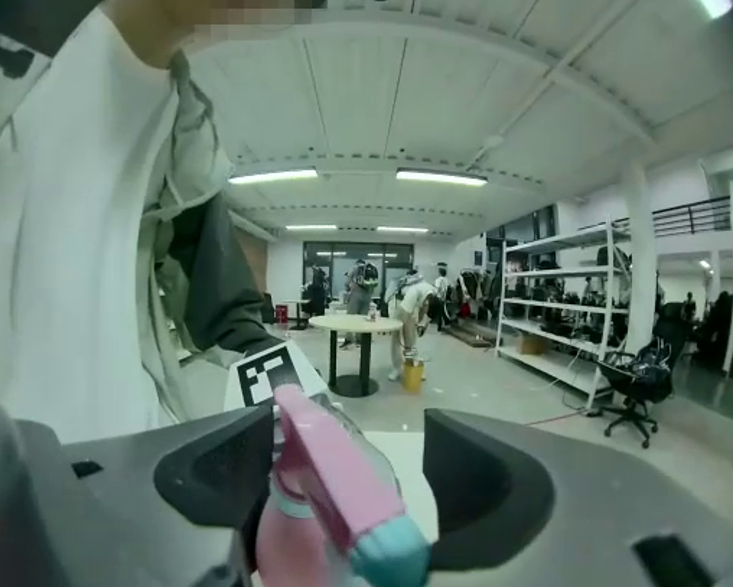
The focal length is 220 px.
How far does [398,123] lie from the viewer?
73.79 inches

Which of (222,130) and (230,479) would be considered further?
(222,130)

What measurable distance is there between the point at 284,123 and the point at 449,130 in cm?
165.0

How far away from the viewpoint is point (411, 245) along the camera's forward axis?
4915 millimetres

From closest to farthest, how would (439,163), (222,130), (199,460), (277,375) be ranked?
(199,460)
(277,375)
(222,130)
(439,163)

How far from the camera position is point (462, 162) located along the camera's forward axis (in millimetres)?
2468

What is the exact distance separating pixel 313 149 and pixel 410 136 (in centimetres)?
111.3

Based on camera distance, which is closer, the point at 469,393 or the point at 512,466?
the point at 512,466

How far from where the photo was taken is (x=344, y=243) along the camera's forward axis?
474.7 cm

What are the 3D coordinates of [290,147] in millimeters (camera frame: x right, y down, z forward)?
(-852, -1732, 2225)

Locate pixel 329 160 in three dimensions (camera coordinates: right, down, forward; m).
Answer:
(-0.436, -1.687, 2.521)

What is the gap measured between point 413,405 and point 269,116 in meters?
3.13

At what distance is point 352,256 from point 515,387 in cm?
380.3

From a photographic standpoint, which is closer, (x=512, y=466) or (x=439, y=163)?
(x=512, y=466)

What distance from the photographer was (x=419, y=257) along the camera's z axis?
4.94m

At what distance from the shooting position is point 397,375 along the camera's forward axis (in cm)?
249.6

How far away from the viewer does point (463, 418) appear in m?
0.07

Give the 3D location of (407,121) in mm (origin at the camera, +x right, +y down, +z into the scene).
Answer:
(431, -1672, 1841)

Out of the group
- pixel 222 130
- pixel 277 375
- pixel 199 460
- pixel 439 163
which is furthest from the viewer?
pixel 439 163

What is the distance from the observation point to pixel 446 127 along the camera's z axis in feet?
6.15

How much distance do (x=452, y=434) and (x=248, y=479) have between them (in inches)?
2.86

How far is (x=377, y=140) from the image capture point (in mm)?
2166

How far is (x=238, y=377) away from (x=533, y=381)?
3131mm
